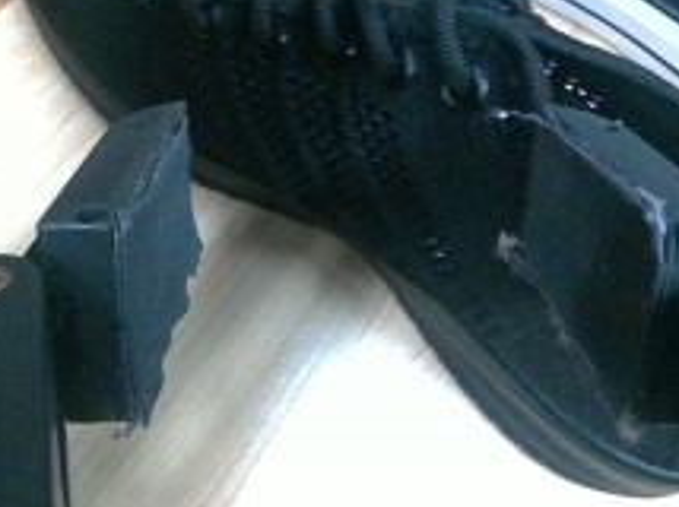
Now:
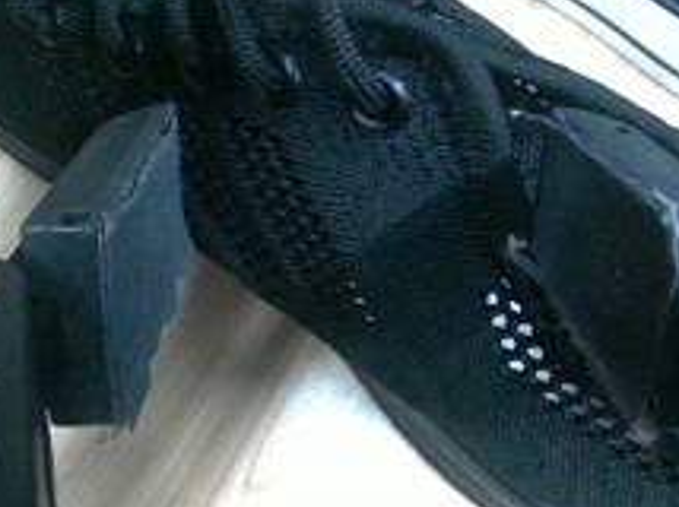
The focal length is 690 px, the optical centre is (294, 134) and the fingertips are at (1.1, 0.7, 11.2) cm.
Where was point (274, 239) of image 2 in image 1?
[380, 197]
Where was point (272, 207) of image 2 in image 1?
[378, 171]
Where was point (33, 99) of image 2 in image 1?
[176, 85]
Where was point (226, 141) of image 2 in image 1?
[347, 115]
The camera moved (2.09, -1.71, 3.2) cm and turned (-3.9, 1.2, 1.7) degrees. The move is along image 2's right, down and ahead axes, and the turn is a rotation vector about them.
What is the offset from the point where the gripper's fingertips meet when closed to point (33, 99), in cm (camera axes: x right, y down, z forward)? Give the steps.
Match in image 1: (176, 85)
Lens distortion: small
Corrected for the turn = (176, 85) rotated by (3.9, -1.2, -1.7) degrees = (158, 41)
Disparity in x = 158 - 33 = 125 px
Pixels from centre = 158 - 294 = -136 px
Depth = (focal length × move right - pixels from centre × move ahead) / disparity = (690 × 2.09 - (-136) × 3.2) / 125 = (1442.1 - (-435.2)) / 125 = 1877.3 / 125 = 15.0 cm
Right of the camera = (x - centre x) × depth / focal length = (33 - 294) × 15.0 / 690 = -5.7 cm
Down from the camera = (y - centre y) × depth / focal length = (99 - 134) × 15.0 / 690 = -0.8 cm
From the fingertips = (right, down, depth) - fingertips = (-5.7, -0.8, 15.0) - (1.1, 0.7, 11.2) = (-6.8, -1.5, 3.8) cm
Between the fingers? no
